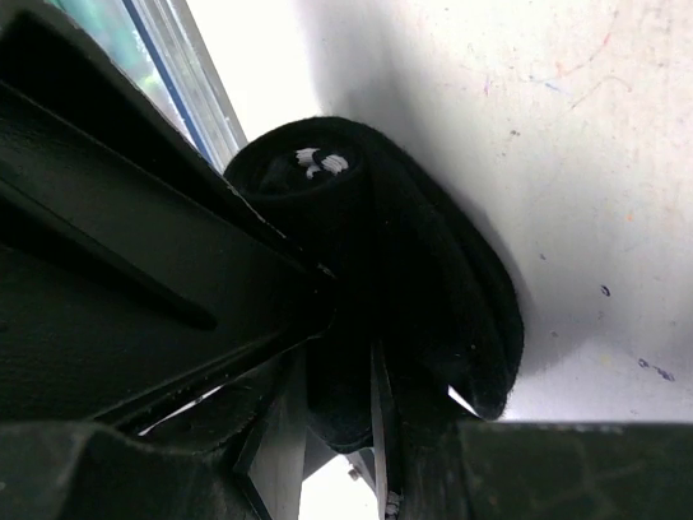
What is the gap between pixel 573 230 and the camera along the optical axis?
8.4cm

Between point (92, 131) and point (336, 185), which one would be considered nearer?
point (92, 131)

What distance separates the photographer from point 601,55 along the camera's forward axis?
63mm

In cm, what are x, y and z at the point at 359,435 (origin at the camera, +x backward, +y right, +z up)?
(-14.2, 0.4, -5.0)

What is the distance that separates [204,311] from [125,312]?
14 millimetres

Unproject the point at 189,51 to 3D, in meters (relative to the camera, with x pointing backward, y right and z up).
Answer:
(-0.217, -0.068, 0.089)

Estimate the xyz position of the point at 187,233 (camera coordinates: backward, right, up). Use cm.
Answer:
(-9.1, -2.8, 0.5)

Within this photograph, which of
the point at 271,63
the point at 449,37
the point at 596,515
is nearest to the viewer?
the point at 596,515

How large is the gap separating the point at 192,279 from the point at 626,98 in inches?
2.86

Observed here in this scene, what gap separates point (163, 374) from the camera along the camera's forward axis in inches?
3.27

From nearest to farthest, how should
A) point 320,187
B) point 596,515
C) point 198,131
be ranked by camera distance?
point 596,515, point 320,187, point 198,131

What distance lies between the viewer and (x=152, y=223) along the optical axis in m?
0.09

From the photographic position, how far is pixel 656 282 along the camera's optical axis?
0.244 feet

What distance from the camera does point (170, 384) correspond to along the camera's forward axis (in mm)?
83

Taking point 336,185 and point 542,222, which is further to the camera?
point 336,185

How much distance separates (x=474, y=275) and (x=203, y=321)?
0.06 m

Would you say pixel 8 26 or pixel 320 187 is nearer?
pixel 8 26

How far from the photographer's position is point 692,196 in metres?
0.06

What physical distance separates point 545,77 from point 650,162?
0.02 metres

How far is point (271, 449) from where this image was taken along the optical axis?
3.30 inches

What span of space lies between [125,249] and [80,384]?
22mm

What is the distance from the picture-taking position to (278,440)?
0.298 ft
